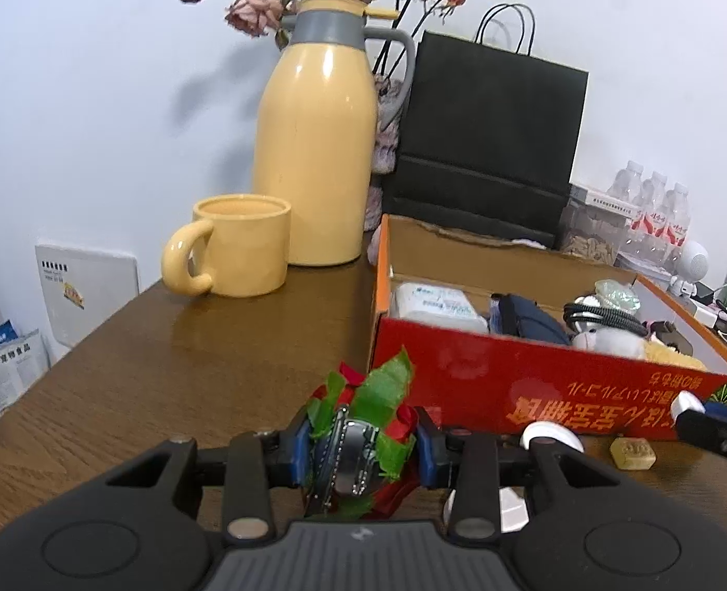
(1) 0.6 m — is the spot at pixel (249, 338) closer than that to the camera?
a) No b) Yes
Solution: b
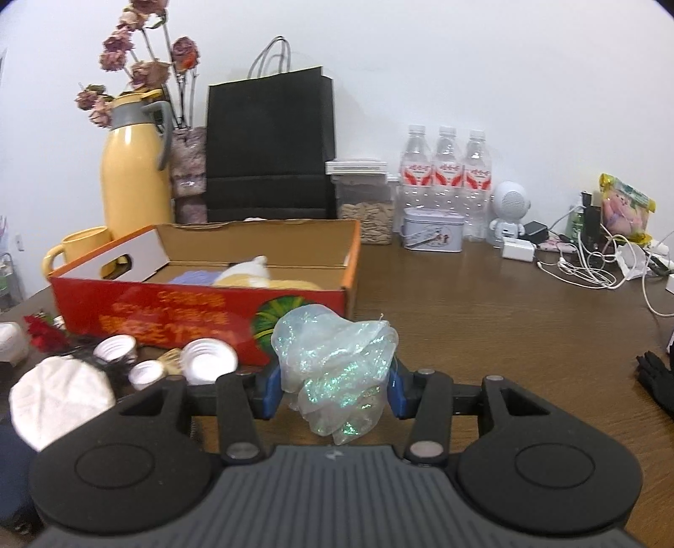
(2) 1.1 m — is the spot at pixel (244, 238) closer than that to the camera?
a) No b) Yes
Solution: b
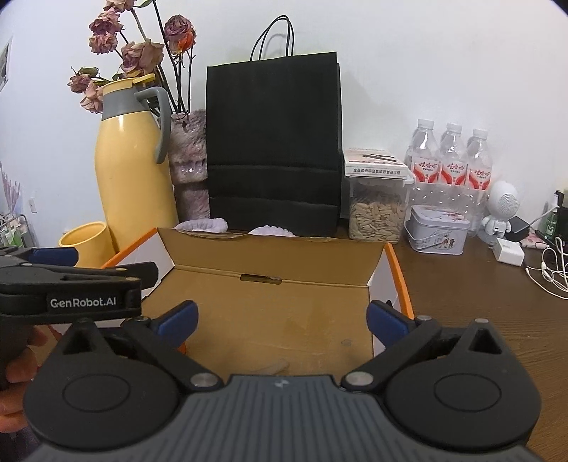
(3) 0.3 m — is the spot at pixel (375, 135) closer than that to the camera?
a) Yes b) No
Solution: b
